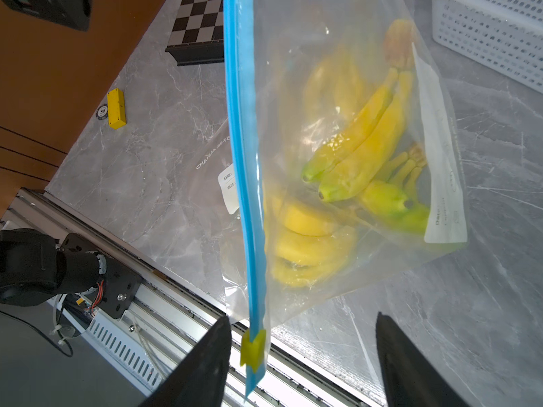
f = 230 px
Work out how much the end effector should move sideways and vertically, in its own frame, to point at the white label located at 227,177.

Left 112 millimetres, down 30 millimetres.

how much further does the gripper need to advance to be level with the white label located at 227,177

Approximately 236 millimetres.

